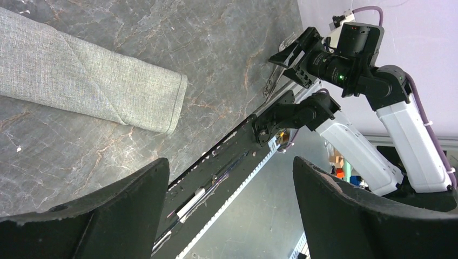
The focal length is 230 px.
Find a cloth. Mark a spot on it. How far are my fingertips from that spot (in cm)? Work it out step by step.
Where the fingertips would meet: at (229, 159), depth ≈ 14.9 cm
Cloth: at (64, 74), depth ≈ 26.0 cm
Forward = object depth − fingertip depth = 26.0 − 14.9 = 11.1 cm
Right of the fingertips ≈ -18.7 cm
Down from the fingertips ≈ -8.2 cm
Total distance = √(forward² + right² + down²) = √(11.1² + (-18.7)² + (-8.2)²) = 23.2 cm
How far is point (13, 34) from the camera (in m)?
0.229
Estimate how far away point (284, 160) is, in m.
0.665
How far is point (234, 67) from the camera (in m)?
0.500
